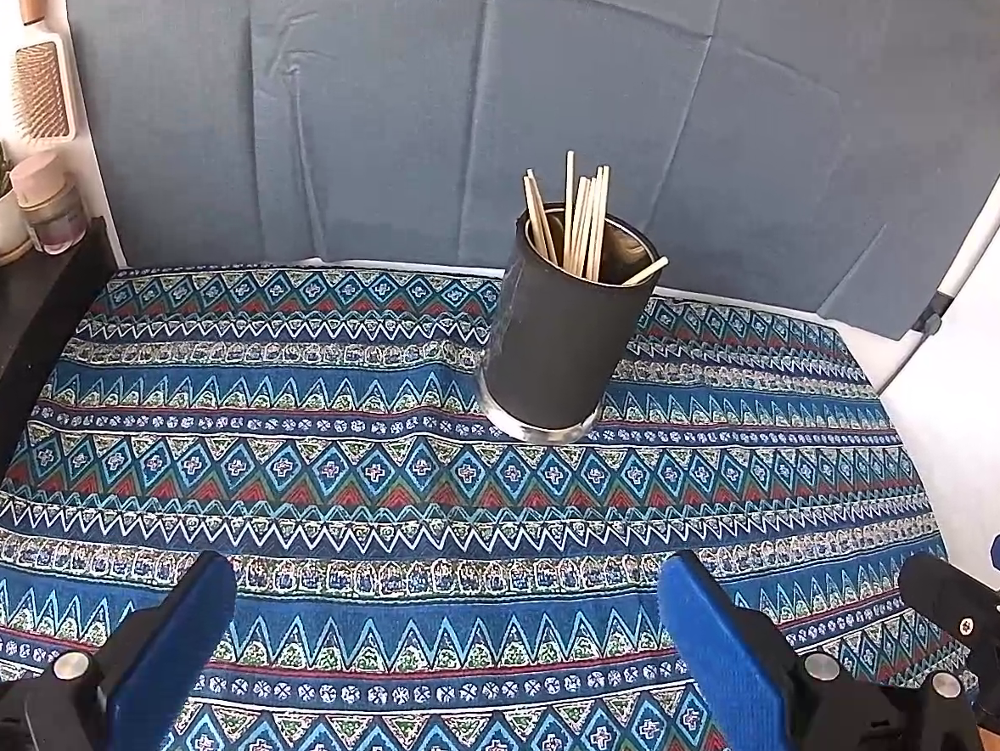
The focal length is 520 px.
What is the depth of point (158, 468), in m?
0.363
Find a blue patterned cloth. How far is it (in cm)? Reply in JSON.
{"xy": [444, 704], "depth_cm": 28.7}
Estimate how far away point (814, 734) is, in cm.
5.0
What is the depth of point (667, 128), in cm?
41.3
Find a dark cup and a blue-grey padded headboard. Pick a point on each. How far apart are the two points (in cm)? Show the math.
Dark cup: pixel (562, 332), depth ≈ 34.4 cm
Blue-grey padded headboard: pixel (326, 56), depth ≈ 35.9 cm
Gap across the image ≈ 30.4 cm
Depth gap = 35.9 − 34.4 = 1.5 cm
Straight-line distance = √(gap across the image² + depth gap²) = √(30.4² + 1.5²) = 30.4 cm
